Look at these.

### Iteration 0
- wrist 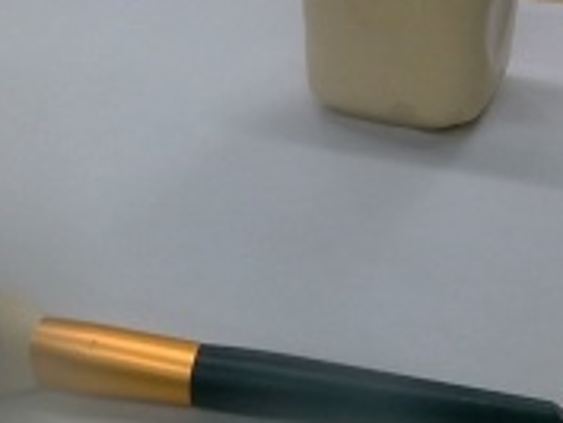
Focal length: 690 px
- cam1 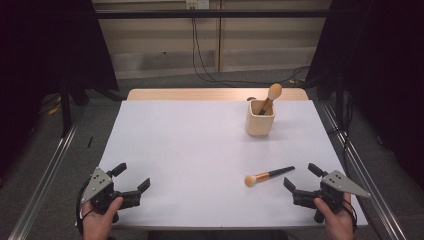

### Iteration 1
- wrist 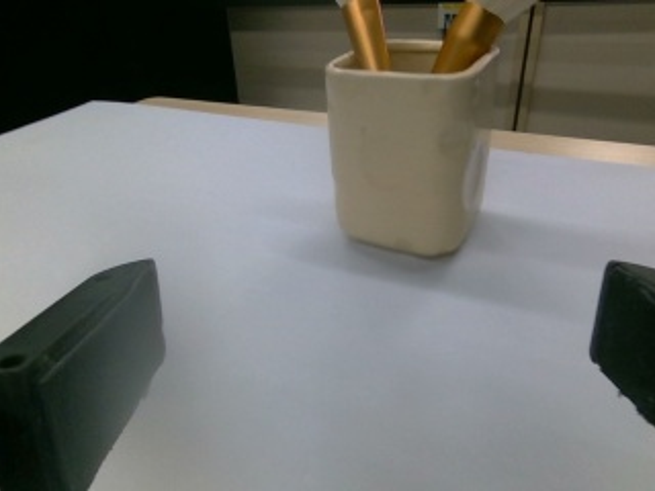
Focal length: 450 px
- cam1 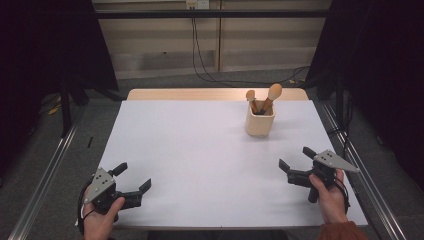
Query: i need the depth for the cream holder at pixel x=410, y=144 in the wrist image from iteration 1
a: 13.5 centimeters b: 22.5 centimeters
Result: b
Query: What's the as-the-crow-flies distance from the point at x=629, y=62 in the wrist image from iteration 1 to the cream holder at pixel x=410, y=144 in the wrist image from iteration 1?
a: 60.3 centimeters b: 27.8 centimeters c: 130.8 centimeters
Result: c
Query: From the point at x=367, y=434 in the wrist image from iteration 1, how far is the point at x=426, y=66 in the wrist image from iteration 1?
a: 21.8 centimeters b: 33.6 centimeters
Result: a
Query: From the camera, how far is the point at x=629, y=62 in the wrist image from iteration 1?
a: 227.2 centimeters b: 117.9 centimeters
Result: b
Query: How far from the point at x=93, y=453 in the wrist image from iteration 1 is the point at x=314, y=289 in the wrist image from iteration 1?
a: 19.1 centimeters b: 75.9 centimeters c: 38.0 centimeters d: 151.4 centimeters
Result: a
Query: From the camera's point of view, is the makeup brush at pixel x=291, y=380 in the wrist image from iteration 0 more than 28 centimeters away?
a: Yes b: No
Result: b
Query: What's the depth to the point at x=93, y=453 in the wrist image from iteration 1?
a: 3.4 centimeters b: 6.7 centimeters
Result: b
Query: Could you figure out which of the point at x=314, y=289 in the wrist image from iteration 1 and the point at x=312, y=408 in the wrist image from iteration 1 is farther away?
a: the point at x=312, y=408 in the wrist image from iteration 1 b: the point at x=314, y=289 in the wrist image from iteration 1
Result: b
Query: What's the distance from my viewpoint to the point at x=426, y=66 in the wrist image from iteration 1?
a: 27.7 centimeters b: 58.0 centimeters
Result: a
